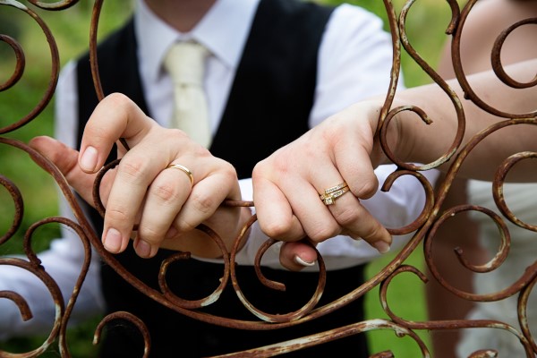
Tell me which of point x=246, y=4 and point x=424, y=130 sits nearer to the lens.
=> point x=424, y=130
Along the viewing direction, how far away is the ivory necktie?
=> 165 centimeters
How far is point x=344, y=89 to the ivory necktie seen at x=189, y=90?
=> 25 centimeters
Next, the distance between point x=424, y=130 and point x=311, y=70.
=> 54 centimeters
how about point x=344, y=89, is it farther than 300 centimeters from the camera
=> no
